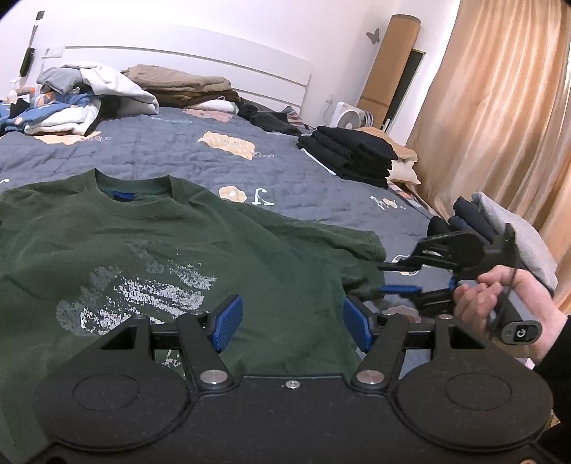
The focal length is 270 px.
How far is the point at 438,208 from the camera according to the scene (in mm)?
1487

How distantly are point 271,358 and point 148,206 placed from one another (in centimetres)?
26.9

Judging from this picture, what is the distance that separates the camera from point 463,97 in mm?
1272

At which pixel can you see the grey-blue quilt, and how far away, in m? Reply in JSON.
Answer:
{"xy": [171, 154], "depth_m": 0.602}

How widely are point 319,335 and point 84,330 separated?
0.759 ft

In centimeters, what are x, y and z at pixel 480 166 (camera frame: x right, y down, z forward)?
(108.6, -39.6, 122.7)

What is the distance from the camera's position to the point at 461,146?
4.323ft

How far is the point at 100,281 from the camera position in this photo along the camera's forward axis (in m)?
0.213

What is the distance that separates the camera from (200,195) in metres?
0.385

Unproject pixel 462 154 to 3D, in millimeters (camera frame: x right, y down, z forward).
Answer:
(1021, -480, 1315)

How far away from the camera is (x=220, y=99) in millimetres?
1302

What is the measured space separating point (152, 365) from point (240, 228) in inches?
12.16

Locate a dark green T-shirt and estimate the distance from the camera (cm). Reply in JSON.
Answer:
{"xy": [178, 243], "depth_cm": 32.0}

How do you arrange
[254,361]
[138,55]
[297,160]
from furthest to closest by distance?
[138,55], [297,160], [254,361]

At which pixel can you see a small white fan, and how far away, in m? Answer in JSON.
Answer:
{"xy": [350, 118], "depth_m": 1.766}

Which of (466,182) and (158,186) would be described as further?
(466,182)

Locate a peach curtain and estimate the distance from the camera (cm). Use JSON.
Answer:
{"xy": [500, 125], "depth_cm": 107.9}

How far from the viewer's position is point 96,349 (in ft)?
0.204

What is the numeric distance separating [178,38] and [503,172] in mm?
2025

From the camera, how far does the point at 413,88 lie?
163.8cm

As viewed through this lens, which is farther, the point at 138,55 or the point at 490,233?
the point at 138,55
